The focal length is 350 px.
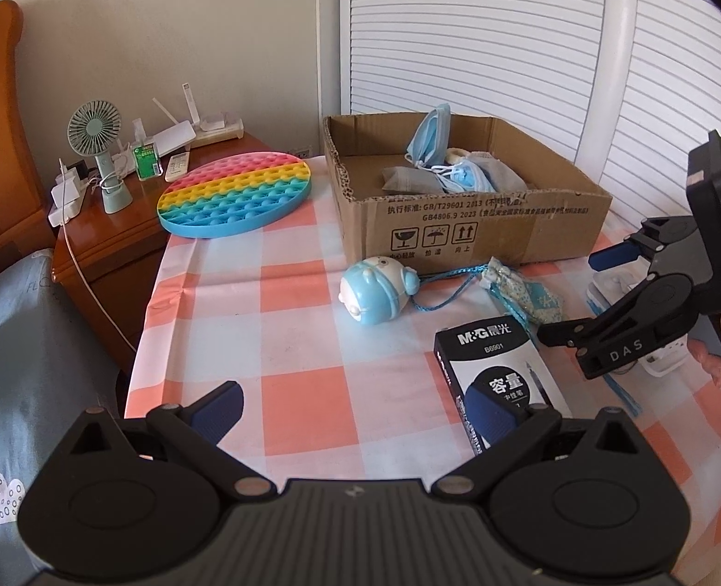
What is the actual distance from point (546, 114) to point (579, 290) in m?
0.391

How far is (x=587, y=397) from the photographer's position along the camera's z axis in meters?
0.198

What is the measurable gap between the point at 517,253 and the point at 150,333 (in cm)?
31.8

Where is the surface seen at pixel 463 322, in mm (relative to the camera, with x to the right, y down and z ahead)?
(78, 22, 251)

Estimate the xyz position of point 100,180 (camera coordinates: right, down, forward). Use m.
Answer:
(-0.584, -0.261, 0.581)

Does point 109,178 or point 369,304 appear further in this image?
point 109,178

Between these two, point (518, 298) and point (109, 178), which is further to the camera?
point (109, 178)

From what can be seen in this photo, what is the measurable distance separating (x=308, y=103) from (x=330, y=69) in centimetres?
12.8

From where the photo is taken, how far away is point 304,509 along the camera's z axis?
5.0 centimetres

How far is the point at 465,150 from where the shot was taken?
1.423 ft

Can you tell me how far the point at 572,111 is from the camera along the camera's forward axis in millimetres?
437

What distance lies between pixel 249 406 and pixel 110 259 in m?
0.428

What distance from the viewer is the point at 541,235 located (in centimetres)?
27.0

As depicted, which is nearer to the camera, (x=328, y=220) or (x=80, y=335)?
(x=328, y=220)

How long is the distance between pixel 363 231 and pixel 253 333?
10.8 centimetres

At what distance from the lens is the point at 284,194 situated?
1.193 ft

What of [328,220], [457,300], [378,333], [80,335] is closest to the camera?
[378,333]

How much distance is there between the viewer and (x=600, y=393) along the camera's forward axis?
7.85 inches

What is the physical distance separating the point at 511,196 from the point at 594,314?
13.3 centimetres

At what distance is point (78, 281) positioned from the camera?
16.63 inches

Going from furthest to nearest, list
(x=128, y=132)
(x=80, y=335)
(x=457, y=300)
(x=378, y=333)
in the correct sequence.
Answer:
(x=128, y=132)
(x=80, y=335)
(x=457, y=300)
(x=378, y=333)

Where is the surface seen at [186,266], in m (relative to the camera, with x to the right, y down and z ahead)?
(-0.162, -0.026, 0.292)

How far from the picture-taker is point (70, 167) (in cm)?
51.4
